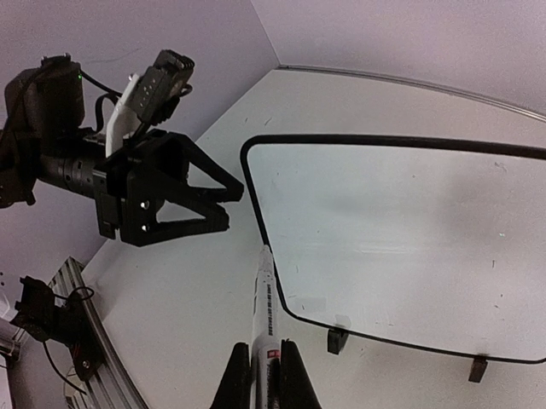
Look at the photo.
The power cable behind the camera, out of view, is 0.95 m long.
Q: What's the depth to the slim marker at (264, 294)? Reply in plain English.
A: About 0.119 metres.
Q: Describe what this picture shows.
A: A black gripper holds a slim white marker near a black-framed whiteboard, with another black robot gripper reaching in from the left.
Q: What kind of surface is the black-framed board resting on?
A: It is resting on a plain white tabletop.
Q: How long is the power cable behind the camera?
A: 0.95 m
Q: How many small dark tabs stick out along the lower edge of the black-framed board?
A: There are two small dark tabs.
